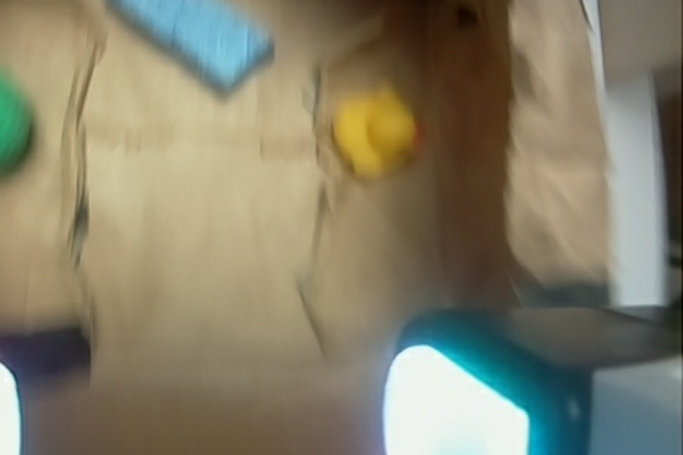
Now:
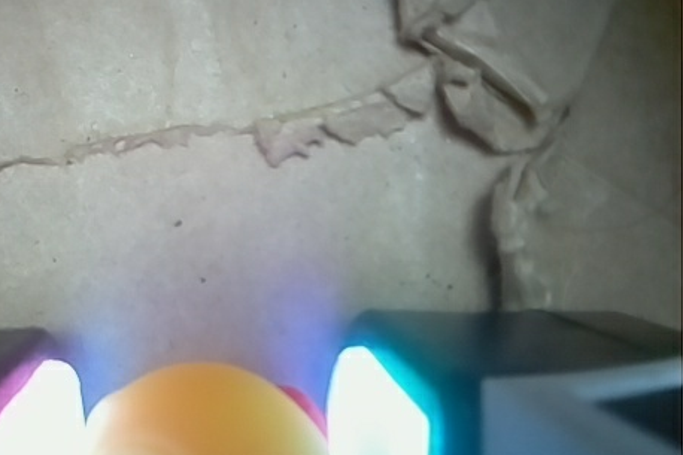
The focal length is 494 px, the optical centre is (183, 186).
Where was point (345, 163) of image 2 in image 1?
[282, 163]
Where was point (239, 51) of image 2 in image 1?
[260, 120]
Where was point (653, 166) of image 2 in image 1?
[385, 191]
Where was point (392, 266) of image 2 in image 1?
[288, 198]
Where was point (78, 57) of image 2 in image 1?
[209, 108]
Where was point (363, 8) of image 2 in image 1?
[303, 115]
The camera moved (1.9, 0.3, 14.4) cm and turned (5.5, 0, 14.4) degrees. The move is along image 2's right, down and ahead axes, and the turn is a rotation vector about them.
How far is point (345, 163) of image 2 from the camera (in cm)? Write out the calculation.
Match in image 1: (282, 163)
Lens distortion: small
Without the rotation = (282, 163) rotated by (-5.5, 0, -14.4) degrees = (279, 186)
Disparity in x = 279 - 345 = -66 px
Pixels from centre = 279 - 183 = 96 px
Depth = (focal length * move right - pixels from centre * move ahead) / disparity = (494 * 1.9 - 96 * 14.4) / (-66) = (938.6 - 1382.4) / (-66) = -443.8 / (-66) = 6.7 cm
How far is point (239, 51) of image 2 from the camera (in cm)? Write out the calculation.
Match in image 1: (260, 120)
Lens distortion: small
Without the rotation = (260, 120) rotated by (-5.5, 0, -14.4) degrees = (246, 150)
Disparity in y = 150 - 51 = 99 px
Pixels from centre = 150 - 186 = -36 px
Depth = (focal length * move down - pixels from centre * move ahead) / disparity = (494 * 0.3 - (-36) * 14.4) / 99 = (148.2 - (-518.4)) / 99 = 666.6 / 99 = 6.7 cm
